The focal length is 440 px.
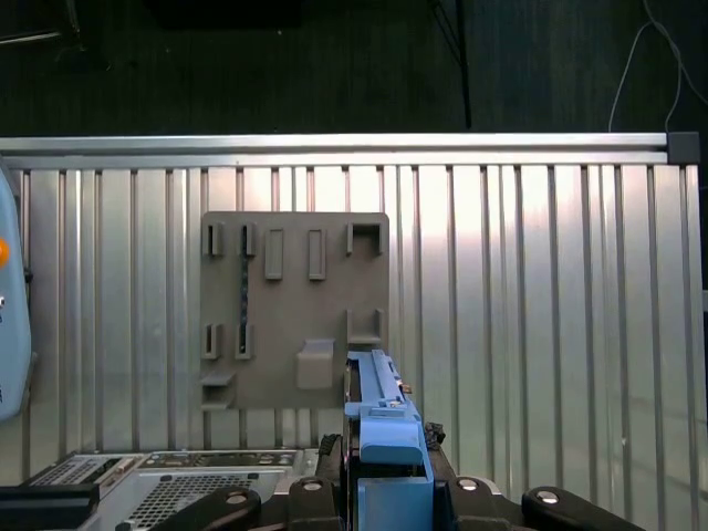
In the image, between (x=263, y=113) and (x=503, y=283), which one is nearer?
(x=503, y=283)

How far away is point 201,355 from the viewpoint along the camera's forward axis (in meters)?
0.46

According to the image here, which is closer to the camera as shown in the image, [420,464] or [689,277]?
[420,464]

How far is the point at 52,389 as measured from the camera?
47.8 cm

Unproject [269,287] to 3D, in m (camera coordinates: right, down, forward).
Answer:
(-0.093, 0.018, 0.478)

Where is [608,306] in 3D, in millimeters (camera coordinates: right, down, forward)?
(295, 42, 503)

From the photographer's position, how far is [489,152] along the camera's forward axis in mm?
503

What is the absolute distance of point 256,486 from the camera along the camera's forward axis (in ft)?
1.29

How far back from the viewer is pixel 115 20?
1310 mm

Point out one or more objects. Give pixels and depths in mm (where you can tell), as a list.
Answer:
- slatted metal table (531,311): 500 mm
- disk (376,404)
- grey fixture plate (294,311): 479 mm

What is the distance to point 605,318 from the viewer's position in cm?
50.3

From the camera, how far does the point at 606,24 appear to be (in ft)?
4.51

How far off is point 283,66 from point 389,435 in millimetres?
1387

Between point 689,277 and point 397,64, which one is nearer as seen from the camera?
point 689,277

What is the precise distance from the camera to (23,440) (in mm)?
476

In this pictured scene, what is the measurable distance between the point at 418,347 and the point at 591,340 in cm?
20.1

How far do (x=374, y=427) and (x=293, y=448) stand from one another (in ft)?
1.30

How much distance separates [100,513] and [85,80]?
136.9 cm
